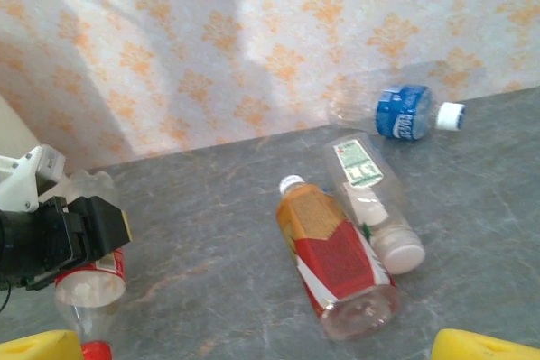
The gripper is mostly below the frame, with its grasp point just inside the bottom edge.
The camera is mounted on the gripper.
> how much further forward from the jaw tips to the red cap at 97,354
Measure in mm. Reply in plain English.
The fingertips would draw even with the red cap at 97,354 after a forward move of 142 millimeters.
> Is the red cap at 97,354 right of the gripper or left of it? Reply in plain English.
In this image, the red cap at 97,354 sits on the gripper's left.
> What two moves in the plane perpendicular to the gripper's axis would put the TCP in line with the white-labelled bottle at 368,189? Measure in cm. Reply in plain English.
In the tool frame, pointing the fingers straight at the white-labelled bottle at 368,189 calls for a shift of 10.8 centimeters right and 5.3 centimeters down.
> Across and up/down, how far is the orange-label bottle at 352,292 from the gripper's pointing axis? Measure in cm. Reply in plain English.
The in-plane displacement from the gripper axis to the orange-label bottle at 352,292 amounts to 7.2 centimeters right and 9.4 centimeters down.
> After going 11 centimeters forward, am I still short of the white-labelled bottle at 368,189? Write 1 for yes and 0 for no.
1
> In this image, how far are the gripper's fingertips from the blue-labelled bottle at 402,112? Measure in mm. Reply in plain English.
From the end effector fingertips to the blue-labelled bottle at 402,112 it is 388 millimeters.
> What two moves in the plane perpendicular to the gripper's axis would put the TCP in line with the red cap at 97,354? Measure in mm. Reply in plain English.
To line the gripper up with the red cap at 97,354 in its own frame, it should move 130 millimeters left and 160 millimeters down.
